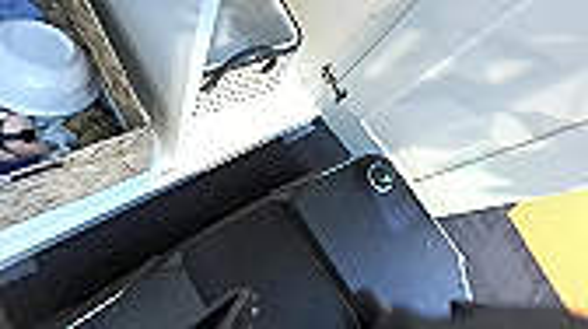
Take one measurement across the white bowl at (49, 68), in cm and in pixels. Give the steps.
Actual span: about 15.3 cm
Edge pixels: (49, 26), (49, 117)
Span in pixels = 117 - 26 = 91 px
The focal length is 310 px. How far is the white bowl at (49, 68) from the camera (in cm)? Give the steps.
Depth = focal length * actual span / span in pixels = 310 * 15.3 / 91 = 52.1 cm
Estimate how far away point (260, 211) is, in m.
0.56
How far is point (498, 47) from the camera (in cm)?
47.3
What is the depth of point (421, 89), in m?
0.61
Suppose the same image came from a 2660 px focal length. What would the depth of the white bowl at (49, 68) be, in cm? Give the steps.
Depth = focal length * actual span / span in pixels = 2660 * 15.3 / 91 = 447.2 cm
